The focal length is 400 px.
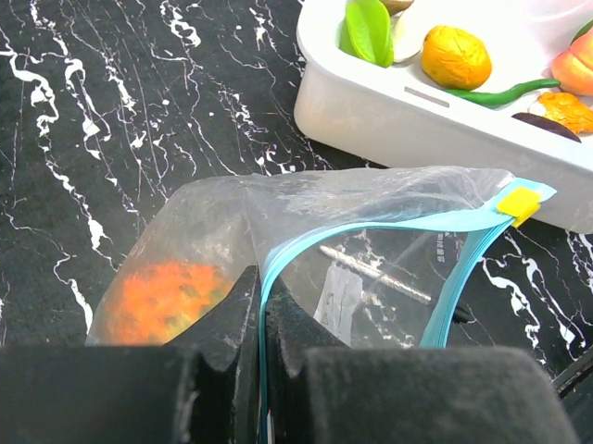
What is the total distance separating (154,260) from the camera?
34.4cm

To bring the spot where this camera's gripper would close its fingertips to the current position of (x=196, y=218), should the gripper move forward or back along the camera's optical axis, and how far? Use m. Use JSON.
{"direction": "forward", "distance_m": 0.219}

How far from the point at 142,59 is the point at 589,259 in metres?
0.55

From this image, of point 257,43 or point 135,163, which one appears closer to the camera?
point 135,163

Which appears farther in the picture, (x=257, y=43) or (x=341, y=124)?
(x=257, y=43)

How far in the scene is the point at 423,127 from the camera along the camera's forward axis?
34.4cm

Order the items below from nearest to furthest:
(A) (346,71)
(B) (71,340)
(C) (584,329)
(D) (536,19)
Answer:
(A) (346,71) < (B) (71,340) < (C) (584,329) < (D) (536,19)

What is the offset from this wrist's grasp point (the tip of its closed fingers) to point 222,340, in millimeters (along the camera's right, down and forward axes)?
(-3, 5, -67)

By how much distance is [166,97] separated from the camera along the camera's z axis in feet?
1.35

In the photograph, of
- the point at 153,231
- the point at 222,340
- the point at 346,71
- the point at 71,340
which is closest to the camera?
the point at 222,340

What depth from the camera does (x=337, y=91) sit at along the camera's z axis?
1.103 feet

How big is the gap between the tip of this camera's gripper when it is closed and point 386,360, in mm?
116

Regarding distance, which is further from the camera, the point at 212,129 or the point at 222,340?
the point at 212,129

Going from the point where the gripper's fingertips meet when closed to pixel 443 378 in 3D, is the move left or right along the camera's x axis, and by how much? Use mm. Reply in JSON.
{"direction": "right", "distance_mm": 25}

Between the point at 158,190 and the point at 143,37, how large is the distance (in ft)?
0.60

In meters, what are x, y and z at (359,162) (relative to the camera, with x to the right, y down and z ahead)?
(0.068, -0.065, 0.443)

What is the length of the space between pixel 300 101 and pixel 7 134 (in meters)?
0.28

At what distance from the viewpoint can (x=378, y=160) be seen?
1.405 feet

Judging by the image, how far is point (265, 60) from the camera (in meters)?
0.46

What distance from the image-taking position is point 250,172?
0.41 metres

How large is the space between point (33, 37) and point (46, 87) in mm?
64

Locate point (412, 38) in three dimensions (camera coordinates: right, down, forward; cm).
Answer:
(13.8, -21.9, 48.7)

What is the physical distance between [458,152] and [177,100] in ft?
0.92

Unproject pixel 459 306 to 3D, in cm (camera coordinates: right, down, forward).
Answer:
(16.3, 8.6, 41.4)

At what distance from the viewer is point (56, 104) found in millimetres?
379

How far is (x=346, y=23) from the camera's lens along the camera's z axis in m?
0.46

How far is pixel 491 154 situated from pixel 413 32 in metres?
0.21
